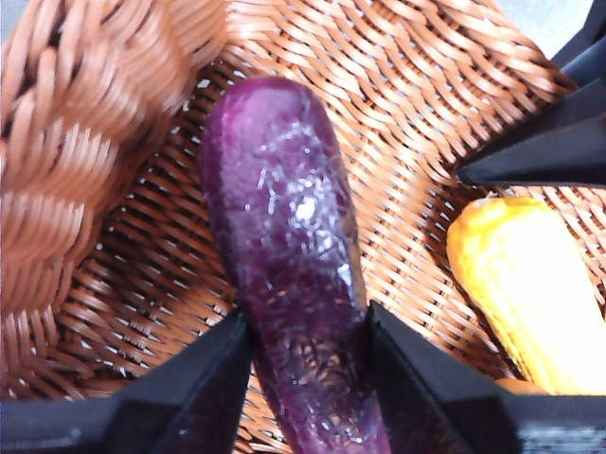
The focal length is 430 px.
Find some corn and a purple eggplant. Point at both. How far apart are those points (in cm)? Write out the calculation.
Corn: pixel (530, 294), depth ≈ 16.6 cm
Purple eggplant: pixel (285, 237), depth ≈ 9.4 cm
Gap across the image ≈ 9.3 cm
Depth gap = 16.6 - 9.4 = 7.2 cm
Distance = √(gap across the image² + depth gap²) = √(9.3² + 7.2²) = 11.8 cm
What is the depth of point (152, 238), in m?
0.17
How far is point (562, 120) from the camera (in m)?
0.15
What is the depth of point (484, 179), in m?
0.17
